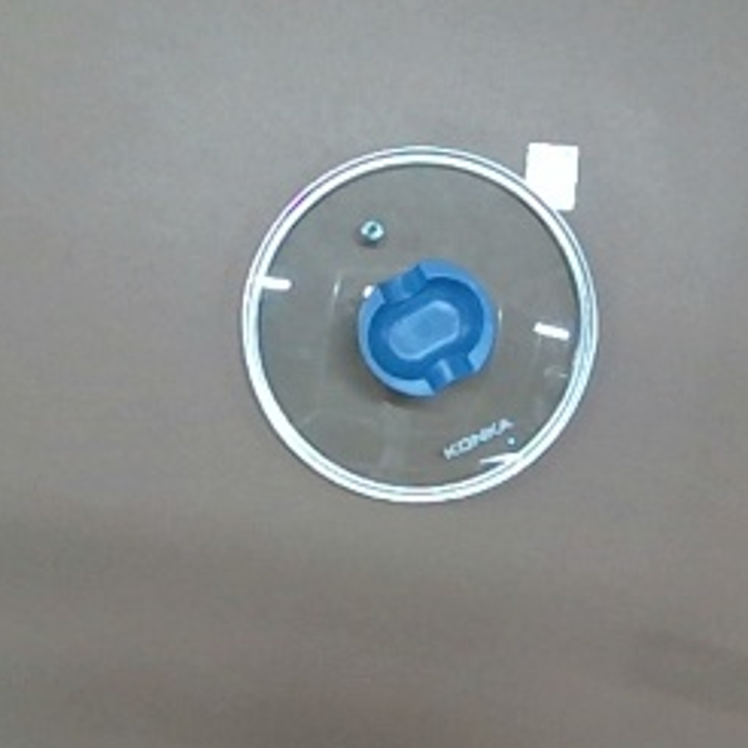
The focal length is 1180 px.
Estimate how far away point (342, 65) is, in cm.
55.7
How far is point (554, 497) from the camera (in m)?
0.590
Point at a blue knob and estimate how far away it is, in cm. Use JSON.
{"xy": [427, 329], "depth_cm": 52.3}
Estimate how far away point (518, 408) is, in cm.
58.3
